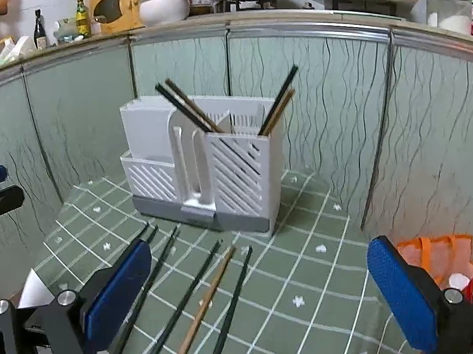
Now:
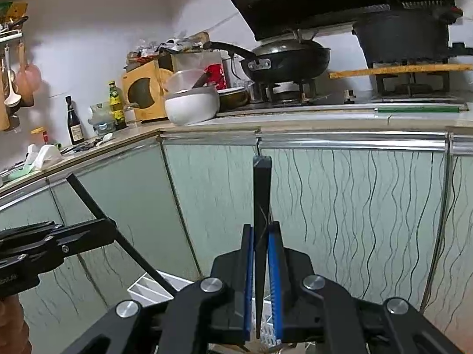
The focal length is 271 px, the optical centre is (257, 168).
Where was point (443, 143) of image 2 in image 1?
[386, 37]
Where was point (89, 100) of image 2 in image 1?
[56, 15]
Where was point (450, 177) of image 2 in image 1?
[392, 63]
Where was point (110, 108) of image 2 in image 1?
[76, 23]
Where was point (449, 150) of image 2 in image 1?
[390, 41]
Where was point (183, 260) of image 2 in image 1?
hidden
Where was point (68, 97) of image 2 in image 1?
[37, 11]
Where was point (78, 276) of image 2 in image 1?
[39, 172]
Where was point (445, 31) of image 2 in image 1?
out of view
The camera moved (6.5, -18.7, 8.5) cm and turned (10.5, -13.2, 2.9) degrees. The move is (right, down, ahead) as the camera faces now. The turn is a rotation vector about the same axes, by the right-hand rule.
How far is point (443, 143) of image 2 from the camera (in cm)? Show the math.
In image 1: (386, 37)
Lens distortion: too large to triangulate
Depth ~ 40.6 cm
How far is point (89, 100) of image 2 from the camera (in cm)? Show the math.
In image 1: (56, 15)
Lens distortion: too large to triangulate
Depth ~ 119.2 cm
